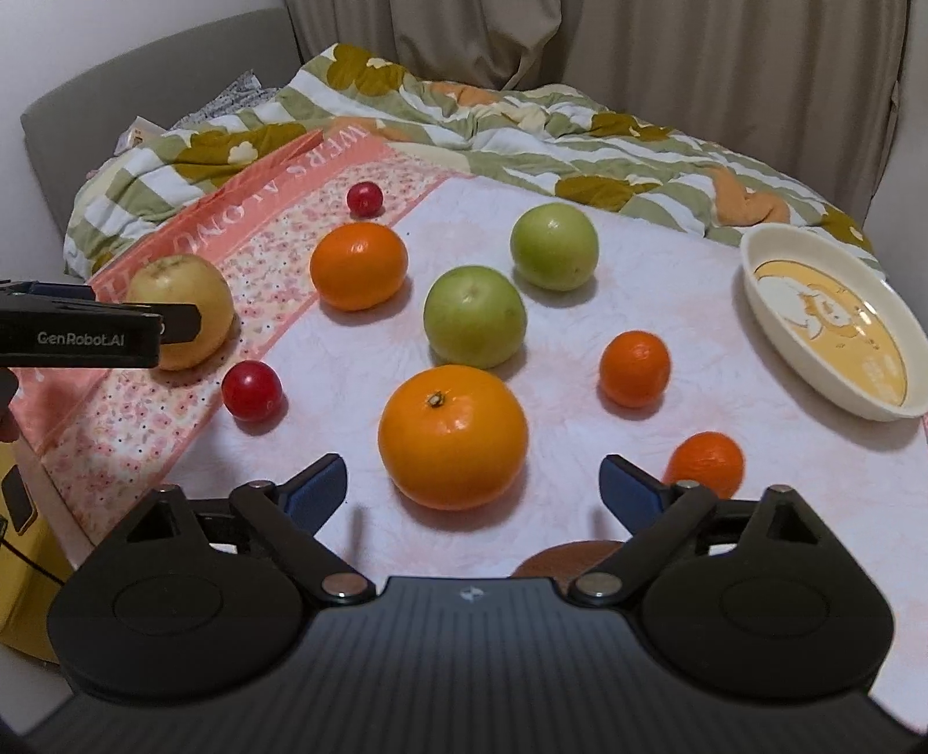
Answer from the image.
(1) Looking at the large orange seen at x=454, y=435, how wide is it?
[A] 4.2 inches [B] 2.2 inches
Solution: [B] 2.2 inches
